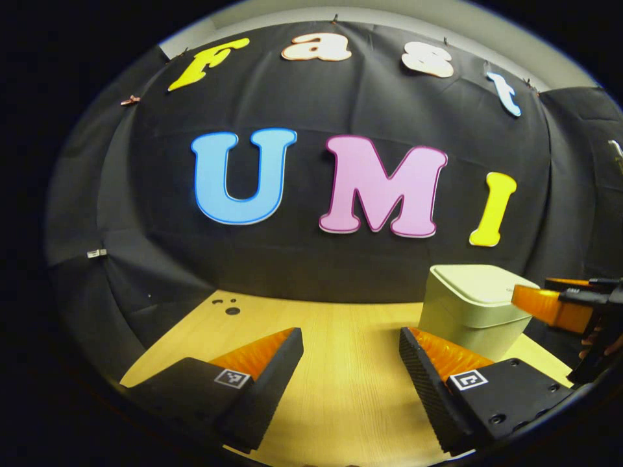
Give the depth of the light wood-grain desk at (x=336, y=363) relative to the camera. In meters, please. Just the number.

0.42

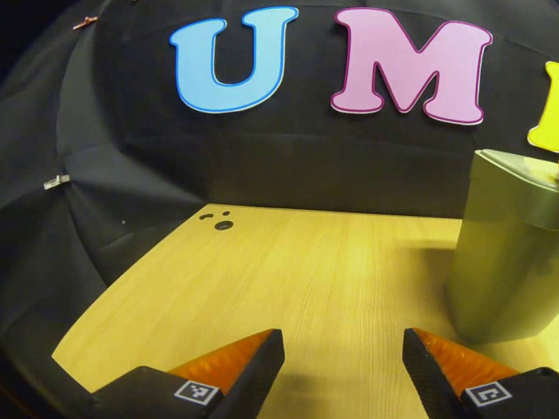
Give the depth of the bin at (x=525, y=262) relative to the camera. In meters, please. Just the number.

0.17

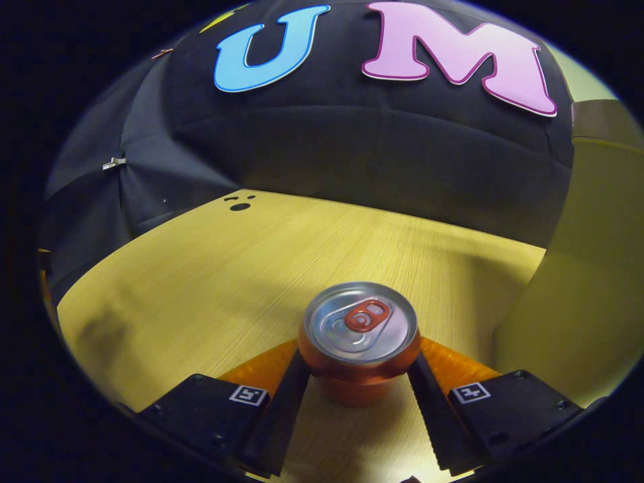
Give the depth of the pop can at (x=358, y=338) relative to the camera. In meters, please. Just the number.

0.09

